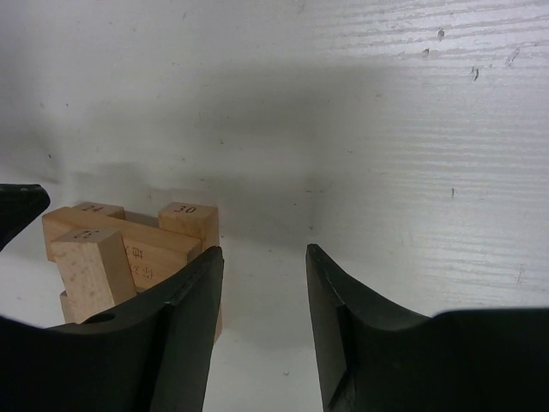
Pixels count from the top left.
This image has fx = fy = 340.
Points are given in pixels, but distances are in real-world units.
The spot at pixel (499,40) and the spot at pixel (205,142) sit about 118 millimeters from each other.
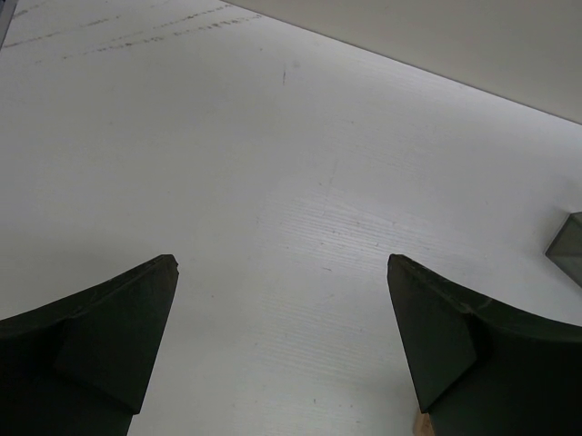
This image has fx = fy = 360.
The spot at pixel (509,54) and the spot at pixel (240,155) sit about 310 millimeters from each other.
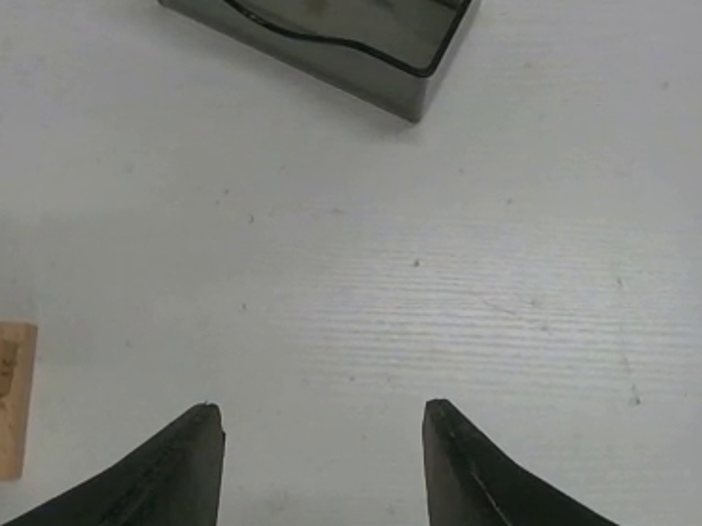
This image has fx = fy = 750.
The spot at pixel (142,377) and the spot at pixel (303,409) sit about 80 millimeters from each other.
